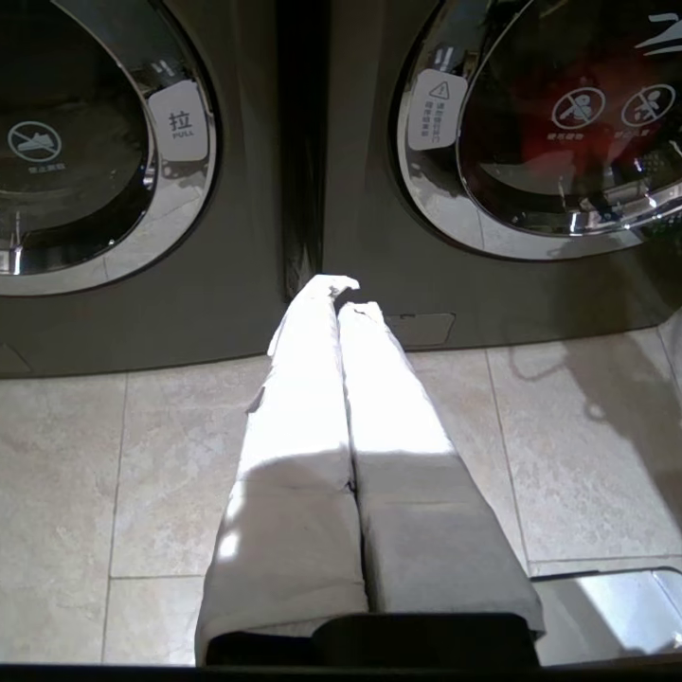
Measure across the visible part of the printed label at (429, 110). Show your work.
Physical span ≈ 5.4 cm
Endpoints: (409, 106), (457, 117)
Apparent span = √((457 − 409)² + (117 − 106)²) = 49 px
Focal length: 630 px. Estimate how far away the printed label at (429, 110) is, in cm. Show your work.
Depth = focal length × physical span / apparent span = 630 × 5.4 / 49 = 69.4 cm
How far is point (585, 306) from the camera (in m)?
1.064
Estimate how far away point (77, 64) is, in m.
0.595
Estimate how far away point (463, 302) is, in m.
1.018
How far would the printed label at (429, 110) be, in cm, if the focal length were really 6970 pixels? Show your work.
Depth = focal length × physical span / apparent span = 6970 × 5.4 / 49 = 768.1 cm
